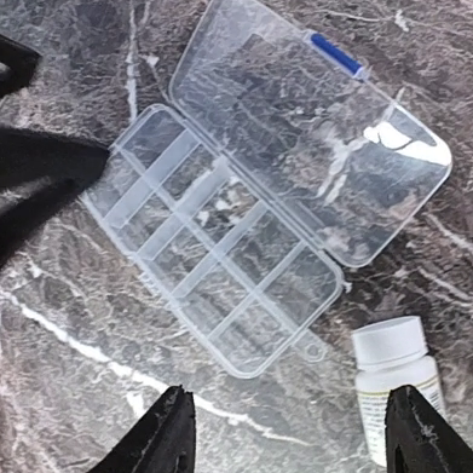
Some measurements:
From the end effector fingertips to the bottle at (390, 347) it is 2.6in.
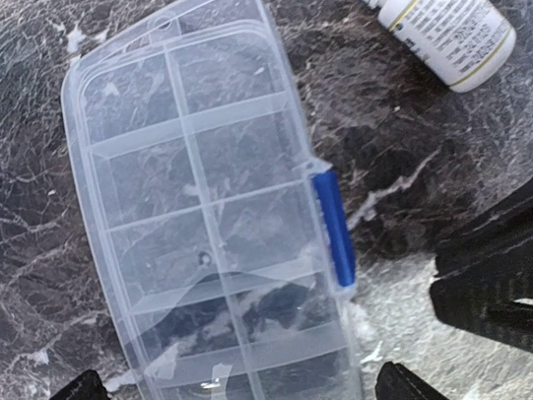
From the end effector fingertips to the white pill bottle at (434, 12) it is 5.1in.
